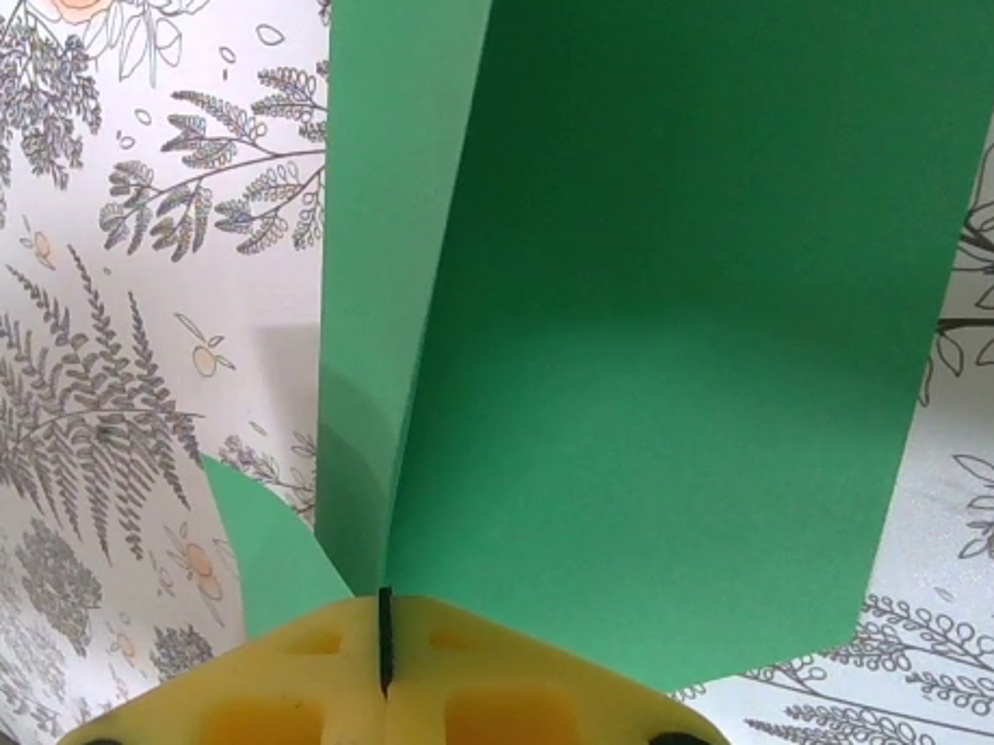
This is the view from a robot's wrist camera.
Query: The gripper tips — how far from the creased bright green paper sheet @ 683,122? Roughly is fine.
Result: 0.07 metres.
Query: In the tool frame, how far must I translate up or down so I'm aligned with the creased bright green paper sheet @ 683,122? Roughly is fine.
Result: Up by 0.05 metres.
